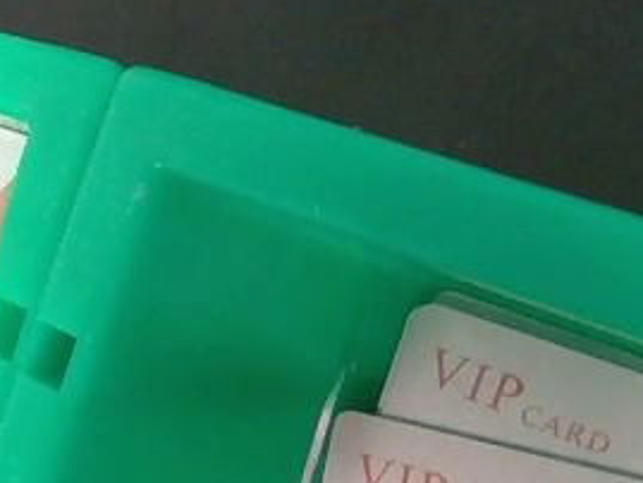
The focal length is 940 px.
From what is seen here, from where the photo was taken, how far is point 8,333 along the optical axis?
10.8cm

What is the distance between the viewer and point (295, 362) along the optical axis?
149 mm

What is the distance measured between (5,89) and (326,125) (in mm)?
44

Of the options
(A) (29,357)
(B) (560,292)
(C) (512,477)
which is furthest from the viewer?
(C) (512,477)

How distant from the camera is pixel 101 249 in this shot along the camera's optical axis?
0.341 feet

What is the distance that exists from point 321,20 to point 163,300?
9.6cm

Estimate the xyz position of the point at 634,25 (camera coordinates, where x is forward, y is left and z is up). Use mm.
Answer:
(167, -51, 35)

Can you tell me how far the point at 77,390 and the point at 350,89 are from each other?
0.323 ft

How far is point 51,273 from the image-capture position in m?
0.106

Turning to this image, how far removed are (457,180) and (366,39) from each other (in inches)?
3.99

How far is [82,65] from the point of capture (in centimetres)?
10.9

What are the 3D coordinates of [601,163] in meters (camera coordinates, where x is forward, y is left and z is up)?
(0.165, -0.046, 0.012)

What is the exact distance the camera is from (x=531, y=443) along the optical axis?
0.153 m

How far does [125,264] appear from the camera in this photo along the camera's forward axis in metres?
0.103

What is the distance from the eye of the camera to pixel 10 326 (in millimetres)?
108

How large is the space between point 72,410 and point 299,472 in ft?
0.221

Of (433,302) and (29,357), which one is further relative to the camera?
(433,302)

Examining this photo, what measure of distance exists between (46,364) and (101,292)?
0.011 m

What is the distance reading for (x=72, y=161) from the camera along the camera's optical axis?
4.26 inches

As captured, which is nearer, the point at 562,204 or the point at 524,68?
the point at 562,204

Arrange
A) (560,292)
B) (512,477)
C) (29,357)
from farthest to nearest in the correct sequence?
1. (512,477)
2. (29,357)
3. (560,292)

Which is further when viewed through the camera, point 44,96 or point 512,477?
point 512,477

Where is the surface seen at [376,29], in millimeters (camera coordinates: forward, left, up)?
(184, -10, 39)
